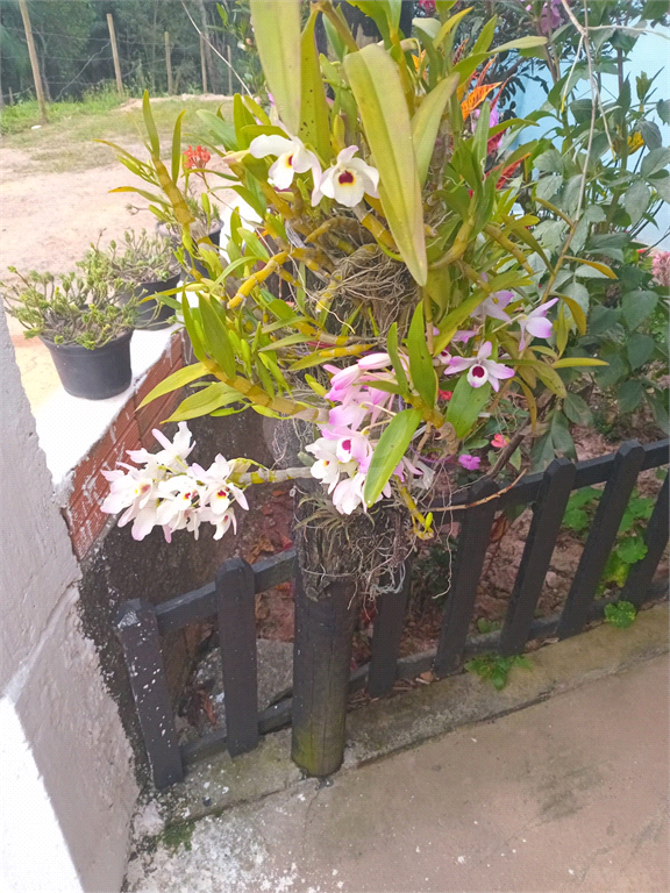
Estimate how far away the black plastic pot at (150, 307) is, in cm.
154.0
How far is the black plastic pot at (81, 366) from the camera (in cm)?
122.5
